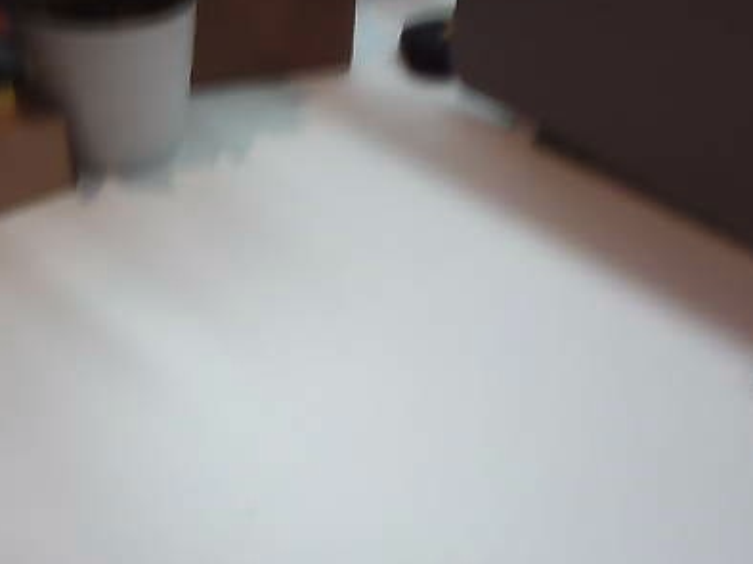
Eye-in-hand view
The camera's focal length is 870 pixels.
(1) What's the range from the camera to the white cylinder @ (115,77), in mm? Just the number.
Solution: 674
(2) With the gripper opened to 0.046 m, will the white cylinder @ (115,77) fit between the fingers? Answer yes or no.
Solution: no
